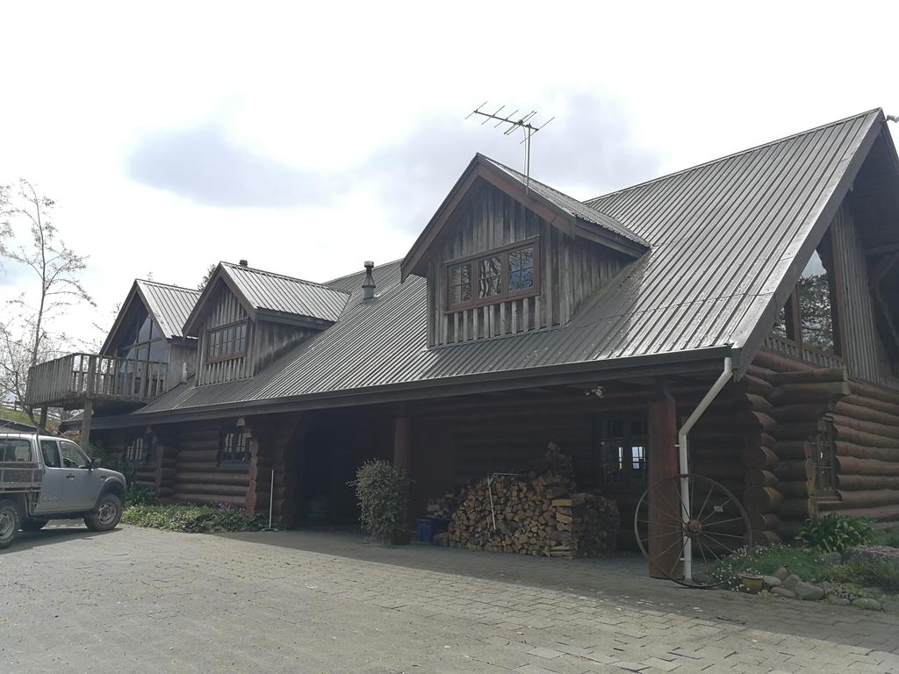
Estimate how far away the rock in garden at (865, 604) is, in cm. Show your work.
Endpoints: (852, 601), (882, 606)
Physical span ~ 33.9 cm
Span in the image = sqrt((882 - 852)**2 + (606 - 601)**2) = 30 px
Focal length ~ 720 px
Distance = focal length * physical span / span in the image = 720 * 33.9 / 30 = 813.6 cm
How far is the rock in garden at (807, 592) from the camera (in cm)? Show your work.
Endpoints: (793, 589), (825, 594)
Physical span ~ 36.8 cm
Span in the image = sqrt((825 - 793)**2 + (594 - 589)**2) = 32 px
Distance = focal length * physical span / span in the image = 720 * 36.8 / 32 = 828.0 cm
